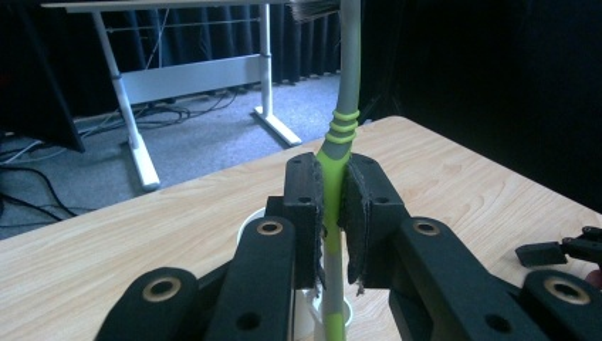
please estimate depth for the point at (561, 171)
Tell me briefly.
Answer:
0.96 metres.
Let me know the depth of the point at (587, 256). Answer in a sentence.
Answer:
The camera is 0.30 metres from the point at (587, 256).
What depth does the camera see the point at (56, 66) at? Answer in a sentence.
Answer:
Its depth is about 1.64 metres.
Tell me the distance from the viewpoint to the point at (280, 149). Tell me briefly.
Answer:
Roughly 1.63 metres.
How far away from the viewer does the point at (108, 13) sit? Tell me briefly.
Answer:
Approximately 1.53 metres.
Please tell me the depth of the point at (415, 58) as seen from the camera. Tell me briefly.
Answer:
Roughly 1.34 metres.
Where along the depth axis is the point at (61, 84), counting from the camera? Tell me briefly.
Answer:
1.69 metres, roughly.
